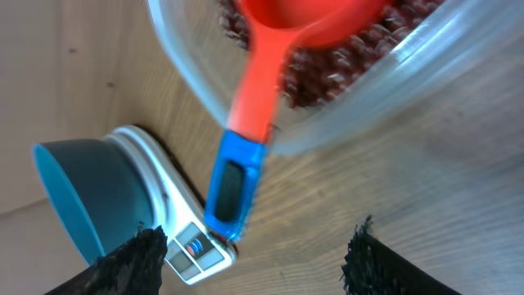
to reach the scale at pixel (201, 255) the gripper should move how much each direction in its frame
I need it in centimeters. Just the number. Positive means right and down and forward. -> [-7.0, 17.5, 15.8]
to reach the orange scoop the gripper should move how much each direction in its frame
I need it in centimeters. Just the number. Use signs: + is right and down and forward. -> [1.2, -7.1, 4.4]
